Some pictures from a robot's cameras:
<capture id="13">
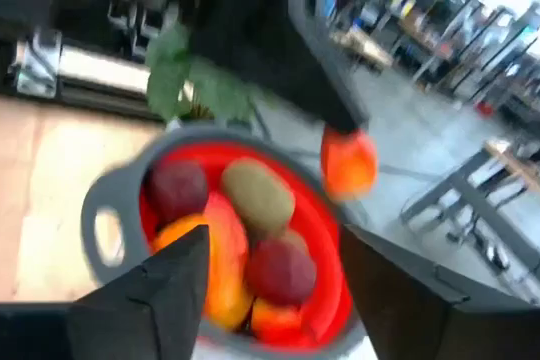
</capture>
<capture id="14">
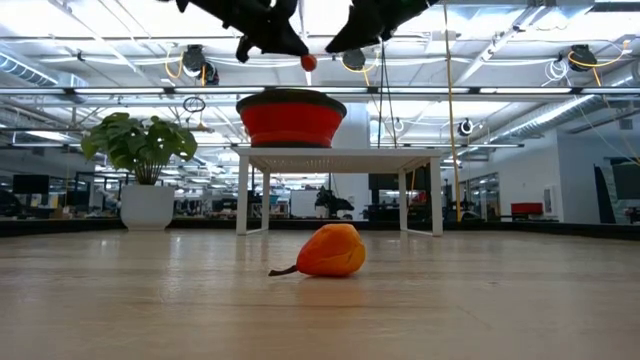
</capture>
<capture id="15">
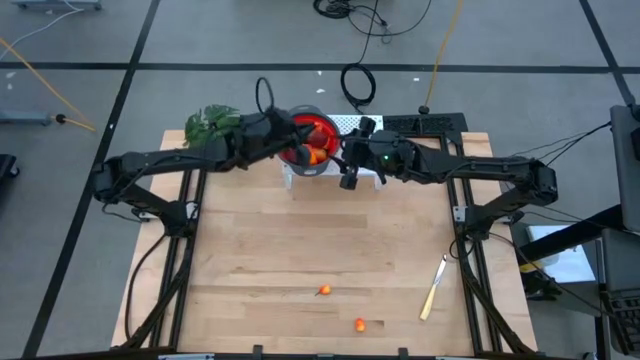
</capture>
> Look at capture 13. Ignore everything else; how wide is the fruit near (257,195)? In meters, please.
0.049 meters
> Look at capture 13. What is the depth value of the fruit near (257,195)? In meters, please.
0.268 meters
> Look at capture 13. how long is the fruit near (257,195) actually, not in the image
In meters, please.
0.073 meters
